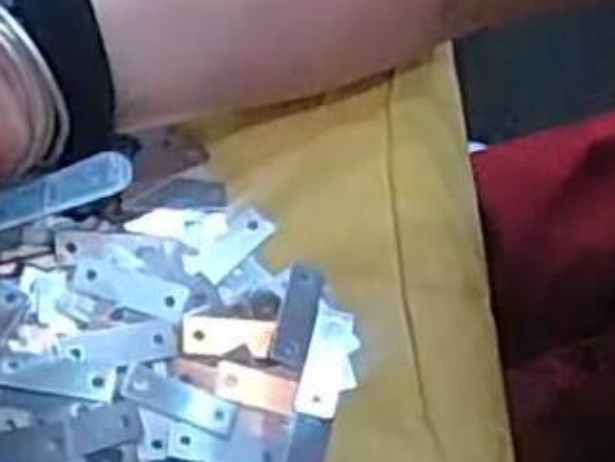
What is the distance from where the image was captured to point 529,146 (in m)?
0.521

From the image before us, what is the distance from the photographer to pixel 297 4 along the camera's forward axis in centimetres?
37.0

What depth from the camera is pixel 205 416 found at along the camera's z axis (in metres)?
0.347

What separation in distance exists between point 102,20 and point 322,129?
0.315ft

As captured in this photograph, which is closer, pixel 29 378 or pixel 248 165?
pixel 29 378

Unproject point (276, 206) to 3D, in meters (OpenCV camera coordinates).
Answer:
(-0.010, -0.008, 0.391)

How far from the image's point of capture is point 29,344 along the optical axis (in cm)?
34.8

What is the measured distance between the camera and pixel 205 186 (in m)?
0.395

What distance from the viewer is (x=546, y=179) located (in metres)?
0.507

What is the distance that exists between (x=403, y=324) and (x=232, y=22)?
4.24 inches

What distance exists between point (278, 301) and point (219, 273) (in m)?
0.022

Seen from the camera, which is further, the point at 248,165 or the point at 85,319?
the point at 248,165

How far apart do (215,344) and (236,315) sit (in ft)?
0.040

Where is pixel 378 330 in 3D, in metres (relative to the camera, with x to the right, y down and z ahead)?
(0.022, 0.032, 0.371)

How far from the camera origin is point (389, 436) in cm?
35.3

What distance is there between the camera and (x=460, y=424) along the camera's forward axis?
0.357m

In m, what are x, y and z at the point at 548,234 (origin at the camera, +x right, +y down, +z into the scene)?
(0.104, 0.002, 0.516)

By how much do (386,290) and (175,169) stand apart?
0.272 ft

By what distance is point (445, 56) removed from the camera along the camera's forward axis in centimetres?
43.2

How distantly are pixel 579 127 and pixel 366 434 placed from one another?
0.225 m
